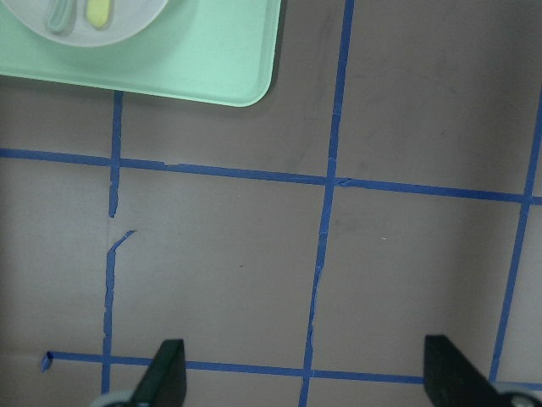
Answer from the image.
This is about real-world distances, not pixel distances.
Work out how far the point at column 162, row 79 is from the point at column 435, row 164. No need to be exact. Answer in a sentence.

The 3D distance between the point at column 162, row 79 and the point at column 435, row 164 comes to 13 inches.

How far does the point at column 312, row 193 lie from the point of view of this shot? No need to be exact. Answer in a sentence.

The distance between the lens and the point at column 312, row 193 is 18 inches.

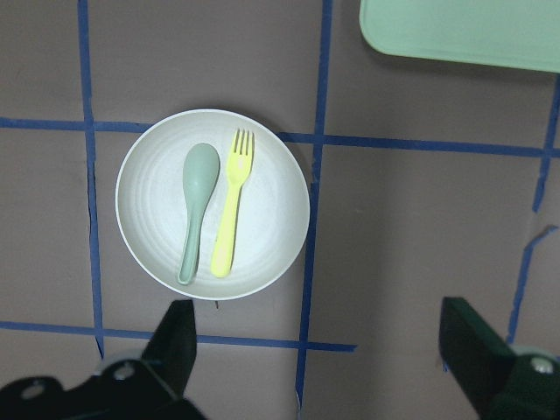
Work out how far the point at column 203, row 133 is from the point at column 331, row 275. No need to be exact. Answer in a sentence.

The 3D distance between the point at column 203, row 133 and the point at column 331, row 275 comes to 8 inches.

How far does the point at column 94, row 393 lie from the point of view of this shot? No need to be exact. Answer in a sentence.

The distance between the lens and the point at column 94, row 393 is 4 inches.

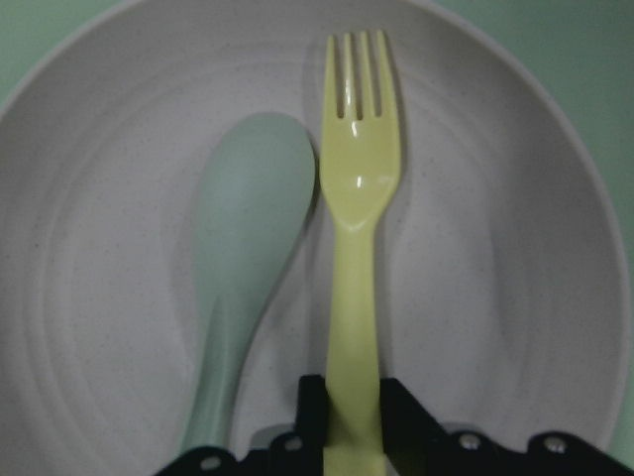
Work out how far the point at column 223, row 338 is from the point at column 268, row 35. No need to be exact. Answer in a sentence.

The 3D distance between the point at column 223, row 338 and the point at column 268, row 35 comes to 4 inches.

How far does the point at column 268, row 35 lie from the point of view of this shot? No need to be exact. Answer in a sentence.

The distance between the lens and the point at column 268, row 35 is 6 inches.

